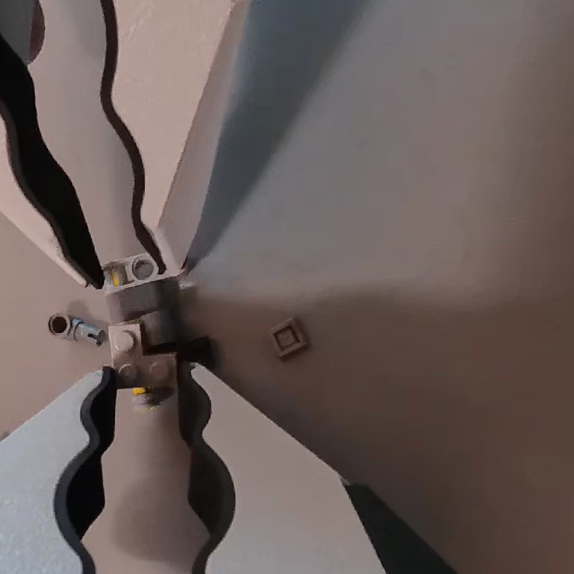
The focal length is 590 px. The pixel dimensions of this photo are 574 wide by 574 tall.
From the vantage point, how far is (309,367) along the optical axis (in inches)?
5.96

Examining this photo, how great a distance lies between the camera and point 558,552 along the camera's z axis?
0.135 meters

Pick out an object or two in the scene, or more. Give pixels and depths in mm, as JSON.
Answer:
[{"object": "grey table", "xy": [507, 415], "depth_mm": 142}, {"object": "grey pin connector", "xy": [75, 328], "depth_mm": 157}, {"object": "small square tile", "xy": [288, 339], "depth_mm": 152}, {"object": "small grey brick assembly", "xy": [140, 320], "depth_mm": 146}]

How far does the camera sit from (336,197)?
6.25 inches

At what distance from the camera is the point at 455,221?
15.3 centimetres
